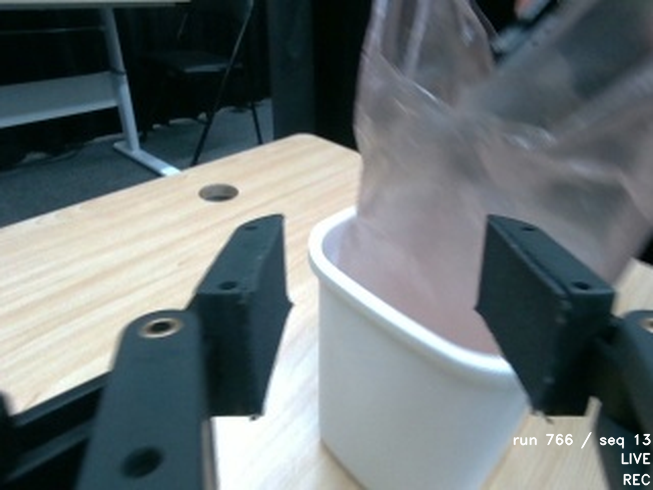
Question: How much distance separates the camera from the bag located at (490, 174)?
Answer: About 0.161 m

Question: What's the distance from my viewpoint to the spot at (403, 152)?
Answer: About 0.179 m

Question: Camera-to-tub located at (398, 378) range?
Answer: About 0.193 m

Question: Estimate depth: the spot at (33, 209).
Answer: About 1.678 m

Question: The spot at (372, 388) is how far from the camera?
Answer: About 0.214 m

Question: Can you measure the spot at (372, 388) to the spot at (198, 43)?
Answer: About 2.434 m

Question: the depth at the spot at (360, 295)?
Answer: About 0.187 m

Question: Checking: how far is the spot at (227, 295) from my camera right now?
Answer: About 0.076 m

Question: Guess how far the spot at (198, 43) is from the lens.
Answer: About 2.284 m

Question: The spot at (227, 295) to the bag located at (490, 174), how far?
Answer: About 0.120 m

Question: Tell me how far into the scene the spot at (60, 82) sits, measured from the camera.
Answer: About 1.836 m

